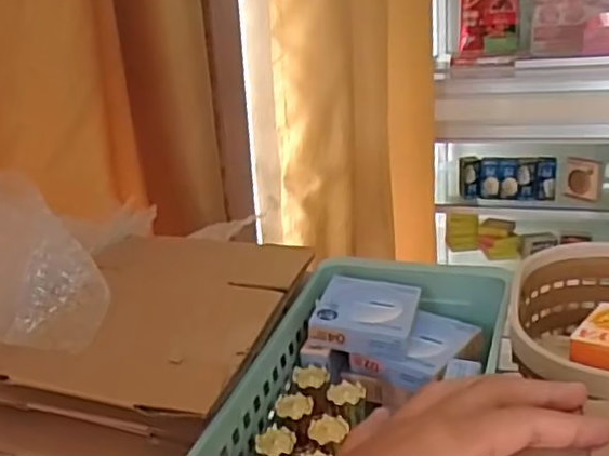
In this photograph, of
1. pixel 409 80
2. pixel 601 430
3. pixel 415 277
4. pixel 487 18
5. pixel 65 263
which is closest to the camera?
pixel 601 430

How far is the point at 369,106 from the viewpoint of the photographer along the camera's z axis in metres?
1.140

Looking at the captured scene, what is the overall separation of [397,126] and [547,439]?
117.2 centimetres

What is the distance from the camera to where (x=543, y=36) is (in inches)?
74.99

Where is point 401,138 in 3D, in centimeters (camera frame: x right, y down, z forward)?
(19.2, -17.7, 141.9)

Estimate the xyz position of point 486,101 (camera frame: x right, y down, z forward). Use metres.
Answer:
(0.465, -0.327, 1.855)

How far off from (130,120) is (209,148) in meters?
0.107

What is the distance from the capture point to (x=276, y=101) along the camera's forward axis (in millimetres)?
1036

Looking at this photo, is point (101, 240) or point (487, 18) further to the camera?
point (487, 18)

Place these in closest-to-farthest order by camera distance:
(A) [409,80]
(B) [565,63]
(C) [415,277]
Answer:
(C) [415,277] < (A) [409,80] < (B) [565,63]

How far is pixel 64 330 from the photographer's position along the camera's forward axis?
1.365 feet

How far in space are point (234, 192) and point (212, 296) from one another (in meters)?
0.383

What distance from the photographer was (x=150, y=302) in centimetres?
44.7

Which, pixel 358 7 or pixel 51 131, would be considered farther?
pixel 358 7

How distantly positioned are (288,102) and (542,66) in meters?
0.949

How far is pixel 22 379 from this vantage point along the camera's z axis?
15.21 inches

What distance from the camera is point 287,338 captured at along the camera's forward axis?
1.494ft

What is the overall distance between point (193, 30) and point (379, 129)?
608 millimetres

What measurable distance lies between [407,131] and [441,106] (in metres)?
0.486

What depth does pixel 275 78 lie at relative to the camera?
1025 millimetres

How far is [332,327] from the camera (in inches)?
17.92

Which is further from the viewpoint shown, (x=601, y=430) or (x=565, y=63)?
(x=565, y=63)

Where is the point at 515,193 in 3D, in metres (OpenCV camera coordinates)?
(0.516, -0.084, 1.776)
